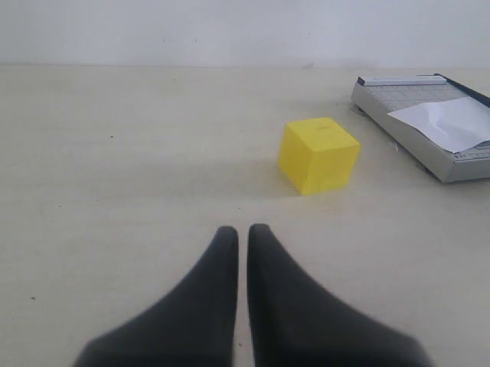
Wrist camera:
The gap from the gripper tips to the cube is around 268 mm.
